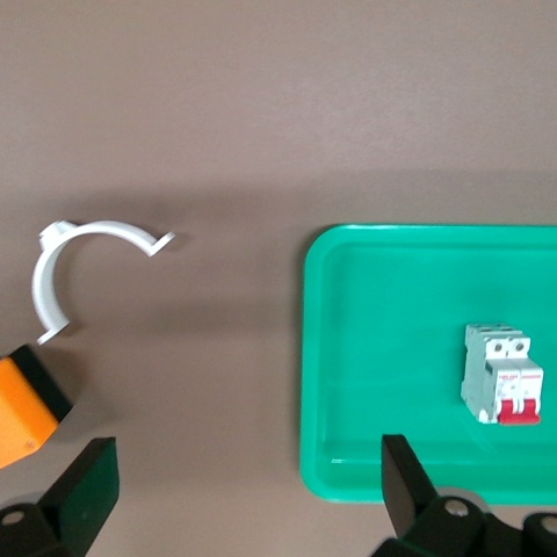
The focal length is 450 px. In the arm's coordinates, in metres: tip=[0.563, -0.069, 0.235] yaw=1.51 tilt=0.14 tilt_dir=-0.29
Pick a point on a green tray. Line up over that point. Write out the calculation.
Green tray: at (392, 349)
Going straight down, the gripper lands at: (272, 280)
Gap right in the image ~ 0.108 m
Gap up in the image ~ -0.067 m
Image right, in the arm's axes = (cos(yaw), sin(yaw)) = (cos(1.51), sin(1.51)) = (0.061, 0.998)
Image up, in the arm's axes = (-sin(yaw), cos(yaw)) = (-0.998, 0.061)
Move = gap right * image right + gap up * image up = 0.108 * (0.061, 0.998) + (-0.067) * (-0.998, 0.061) = (0.073, 0.104) m
New position = tip + move = (0.563, -0.069) + (0.073, 0.104) = (0.636, 0.035) m
Length of the move = sqrt(0.073**2 + 0.104**2) = 0.127 m
Lined up already (within 0.02 m)? 0.127 >= 0.02, so no
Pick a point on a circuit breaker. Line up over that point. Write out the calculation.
Circuit breaker: at (503, 374)
Going straight down, the gripper lands at: (272, 280)
Gap right in the image ~ 0.179 m
Gap up in the image ~ -0.060 m
Image right, in the arm's axes = (cos(yaw), sin(yaw)) = (cos(1.51), sin(1.51)) = (0.061, 0.998)
Image up, in the arm's axes = (-sin(yaw), cos(yaw)) = (-0.998, 0.061)
Move = gap right * image right + gap up * image up = 0.179 * (0.061, 0.998) + (-0.060) * (-0.998, 0.061) = (0.071, 0.175) m
New position = tip + move = (0.563, -0.069) + (0.071, 0.175) = (0.634, 0.106) m
Length of the move = sqrt(0.071**2 + 0.175**2) = 0.189 m
Lined up already (within 0.02 m)? 0.189 >= 0.02, so no
